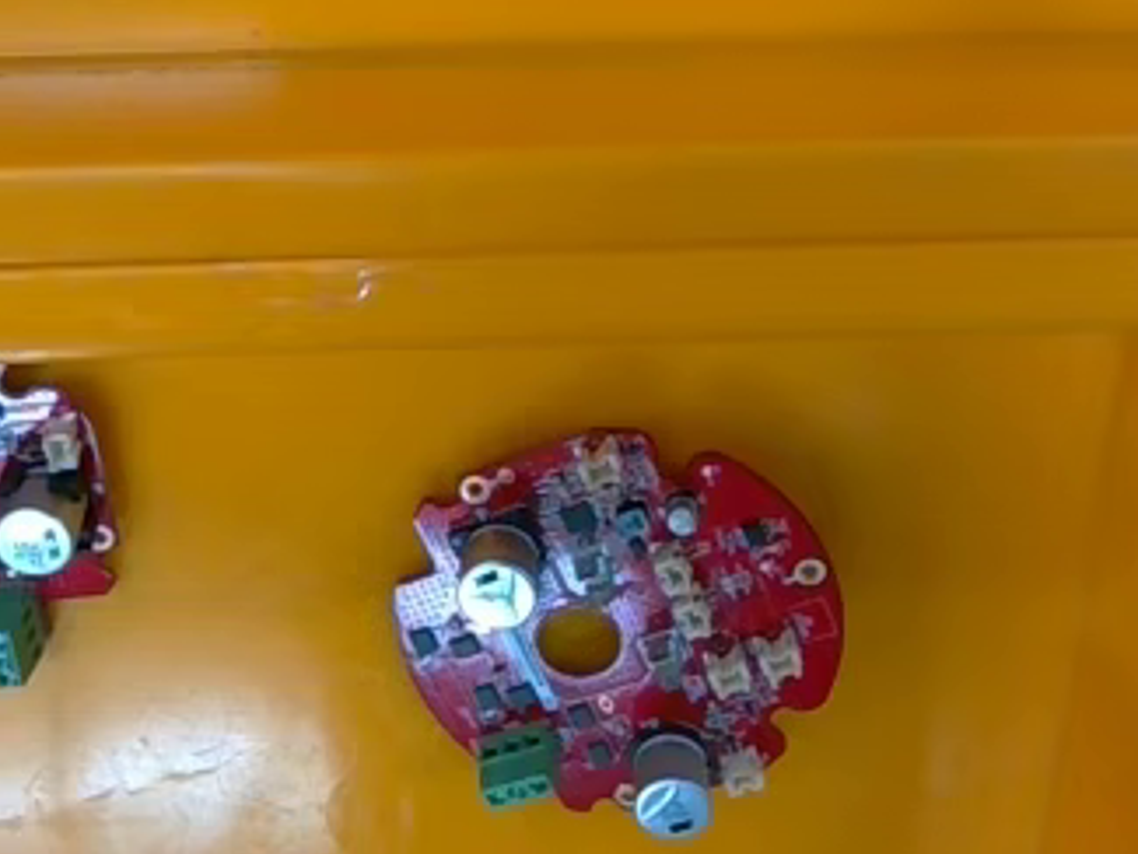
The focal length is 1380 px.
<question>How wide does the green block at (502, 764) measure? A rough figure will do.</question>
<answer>17 mm.</answer>
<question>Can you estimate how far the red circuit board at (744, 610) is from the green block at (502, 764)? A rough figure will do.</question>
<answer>62 mm.</answer>
